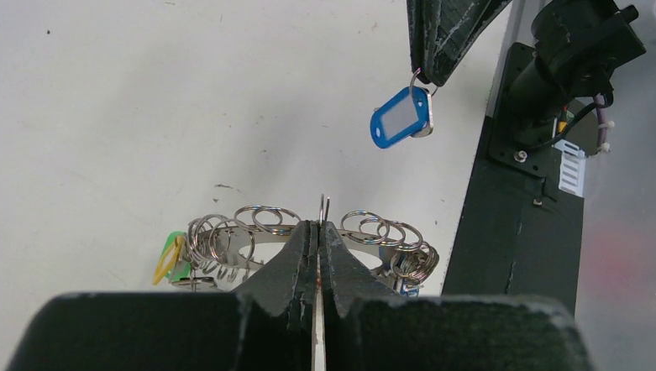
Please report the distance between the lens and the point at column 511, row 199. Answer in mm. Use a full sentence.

The point at column 511, row 199 appears at a camera distance of 394 mm.

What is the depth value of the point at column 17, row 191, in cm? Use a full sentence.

The point at column 17, row 191 lies at roughly 33.1 cm from the camera.

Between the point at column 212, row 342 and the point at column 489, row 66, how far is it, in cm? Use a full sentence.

The point at column 489, row 66 and the point at column 212, row 342 sit about 51.6 cm from each other.

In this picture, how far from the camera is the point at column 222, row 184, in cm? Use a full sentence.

Relative to the camera, the point at column 222, row 184 sits at a depth of 36.0 cm.

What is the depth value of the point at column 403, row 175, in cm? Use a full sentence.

In camera coordinates, the point at column 403, row 175 has a depth of 38.8 cm.

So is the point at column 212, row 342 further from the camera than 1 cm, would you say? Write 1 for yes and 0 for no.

1

